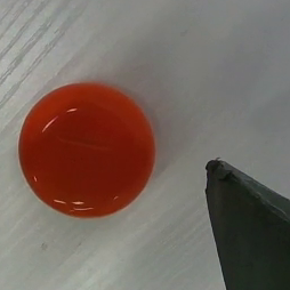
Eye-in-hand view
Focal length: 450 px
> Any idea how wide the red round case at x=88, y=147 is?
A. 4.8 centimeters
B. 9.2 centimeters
A
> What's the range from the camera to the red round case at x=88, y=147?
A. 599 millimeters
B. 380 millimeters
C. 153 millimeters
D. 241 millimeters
C
